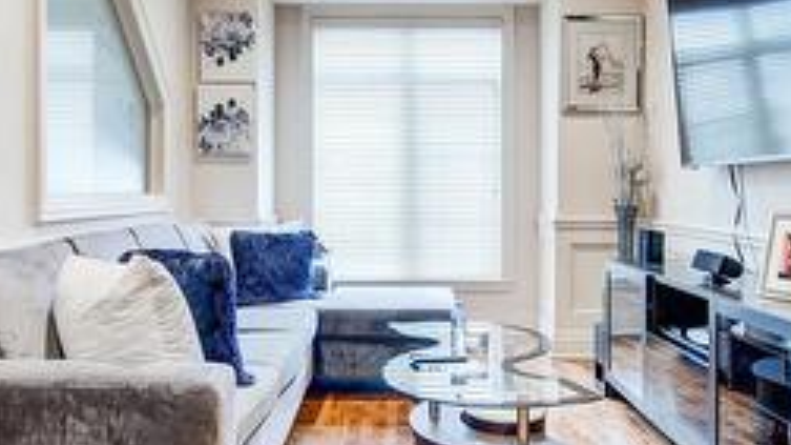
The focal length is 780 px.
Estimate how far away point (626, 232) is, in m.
4.39
